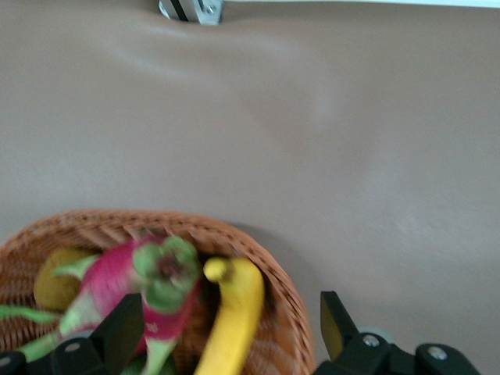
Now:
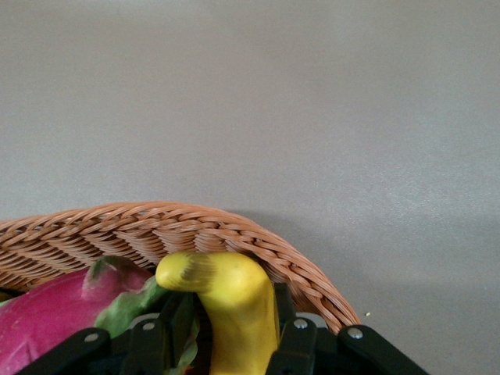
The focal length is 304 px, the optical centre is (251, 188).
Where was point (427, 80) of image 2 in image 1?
[370, 158]
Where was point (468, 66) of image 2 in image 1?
[400, 153]
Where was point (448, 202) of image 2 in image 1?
[369, 247]
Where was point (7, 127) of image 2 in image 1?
[77, 147]
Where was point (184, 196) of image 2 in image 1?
[189, 214]
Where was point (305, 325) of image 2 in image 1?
on the gripper
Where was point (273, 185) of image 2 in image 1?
[250, 216]
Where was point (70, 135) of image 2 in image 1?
[118, 159]
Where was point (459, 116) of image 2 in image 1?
[388, 188]
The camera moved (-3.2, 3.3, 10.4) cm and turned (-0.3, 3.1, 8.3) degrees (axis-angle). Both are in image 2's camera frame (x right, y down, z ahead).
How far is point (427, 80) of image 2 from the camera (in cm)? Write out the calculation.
Same point in image 1: (370, 158)
Lens distortion: small
Corrected for the turn = (370, 158) rotated by (0.3, -3.1, -8.3) degrees = (346, 142)
Disparity in x = 346 − 427 = -81 px
Pixels from centre = 346 − 251 = 95 px
Depth = (focal length × move right − pixels from centre × move ahead) ÷ disparity = (304 × (-3.2) − 95 × 10.4) ÷ (-81) = (-972.8 − 988) ÷ (-81) = -1960.8 ÷ (-81) = 24.2 cm
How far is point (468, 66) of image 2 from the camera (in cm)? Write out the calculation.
Same point in image 1: (400, 153)
Lens distortion: small
Corrected for the turn = (400, 153) rotated by (0.3, -3.1, -8.3) degrees = (374, 133)
Disparity in x = 374 − 468 = -94 px
Pixels from centre = 374 − 251 = 123 px
Depth = (focal length × move right − pixels from centre × move ahead) ÷ disparity = (304 × (-3.2) − 123 × 10.4) ÷ (-94) = (-972.8 − 1279.2) ÷ (-94) = -2252 ÷ (-94) = 24.0 cm
